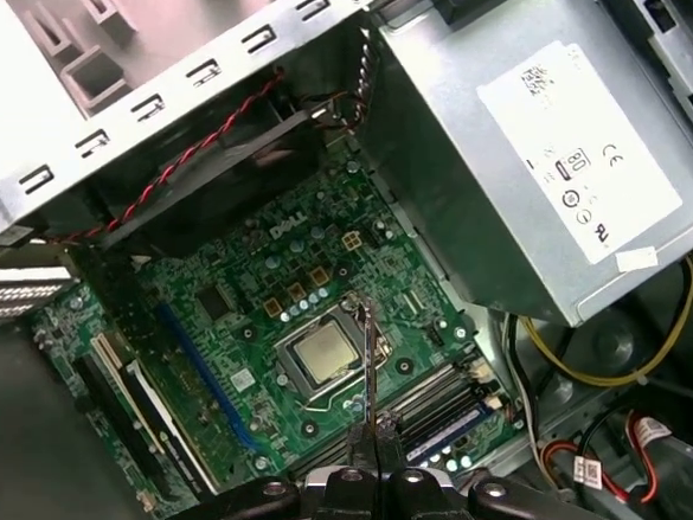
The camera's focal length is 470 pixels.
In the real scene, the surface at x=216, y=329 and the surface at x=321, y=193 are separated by 4.5 inches, point to point.
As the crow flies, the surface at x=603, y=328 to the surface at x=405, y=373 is 5.7 inches.
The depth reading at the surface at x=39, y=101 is 12.7 inches.
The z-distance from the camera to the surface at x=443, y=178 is 8.2 inches.
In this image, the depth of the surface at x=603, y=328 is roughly 12.8 inches.
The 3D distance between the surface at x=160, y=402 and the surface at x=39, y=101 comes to 9.2 inches.
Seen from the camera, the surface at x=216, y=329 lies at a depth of 12.2 inches.
